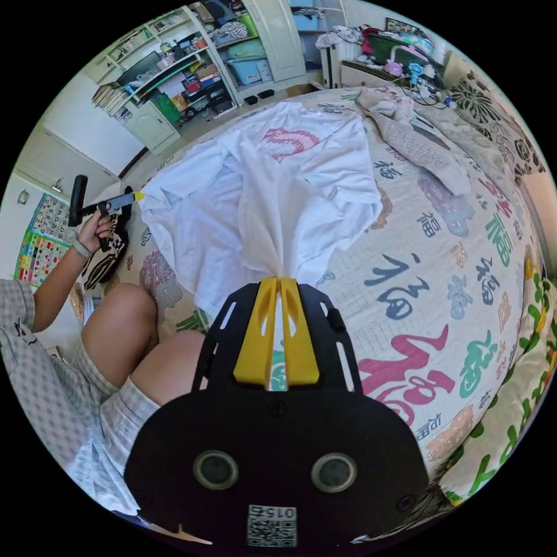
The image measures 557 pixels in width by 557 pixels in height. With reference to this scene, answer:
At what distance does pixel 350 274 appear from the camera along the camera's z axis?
0.241 m

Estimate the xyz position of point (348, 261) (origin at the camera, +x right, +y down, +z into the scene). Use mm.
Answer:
(115, -34, 245)

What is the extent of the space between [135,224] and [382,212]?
2.276 feet

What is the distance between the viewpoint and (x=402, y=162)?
25.2 centimetres

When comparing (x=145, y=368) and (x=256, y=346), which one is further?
(x=145, y=368)

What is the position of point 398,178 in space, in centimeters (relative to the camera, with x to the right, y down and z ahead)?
(25.9, -22.0, 24.9)

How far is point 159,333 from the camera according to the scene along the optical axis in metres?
0.327

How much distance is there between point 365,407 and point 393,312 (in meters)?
0.232

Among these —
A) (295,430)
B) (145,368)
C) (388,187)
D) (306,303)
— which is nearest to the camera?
(295,430)

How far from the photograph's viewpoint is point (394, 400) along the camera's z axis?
189mm

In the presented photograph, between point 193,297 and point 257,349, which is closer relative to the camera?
point 257,349

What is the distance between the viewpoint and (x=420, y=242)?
0.731ft

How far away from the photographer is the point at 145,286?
35.2 cm

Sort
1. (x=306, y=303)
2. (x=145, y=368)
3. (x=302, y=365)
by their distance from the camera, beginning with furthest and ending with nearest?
(x=145, y=368), (x=306, y=303), (x=302, y=365)

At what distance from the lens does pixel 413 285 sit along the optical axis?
0.215 metres

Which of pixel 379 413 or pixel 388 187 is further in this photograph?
pixel 388 187

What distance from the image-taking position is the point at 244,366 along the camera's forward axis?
0.062m

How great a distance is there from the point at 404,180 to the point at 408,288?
237 mm

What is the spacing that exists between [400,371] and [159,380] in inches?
14.89

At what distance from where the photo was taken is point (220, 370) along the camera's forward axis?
0.198ft

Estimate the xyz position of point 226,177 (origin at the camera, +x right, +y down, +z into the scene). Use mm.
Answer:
(-119, -251, 333)

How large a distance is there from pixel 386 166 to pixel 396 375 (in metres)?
0.413

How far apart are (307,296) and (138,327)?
367 mm
